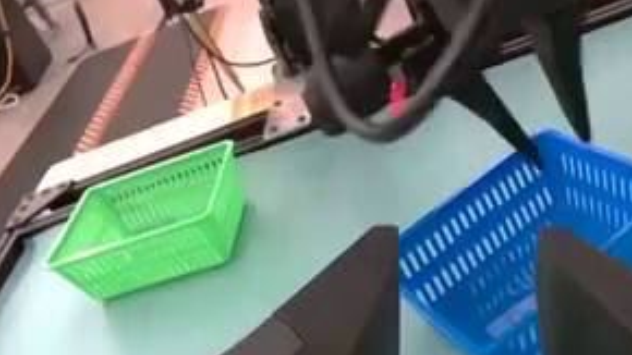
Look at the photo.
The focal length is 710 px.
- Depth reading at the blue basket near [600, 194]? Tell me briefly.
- Estimated at 42.2 cm.
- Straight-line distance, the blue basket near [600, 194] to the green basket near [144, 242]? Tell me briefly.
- Looks like 35.6 cm.
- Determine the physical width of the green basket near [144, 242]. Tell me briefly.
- Around 16.7 cm, I'd say.
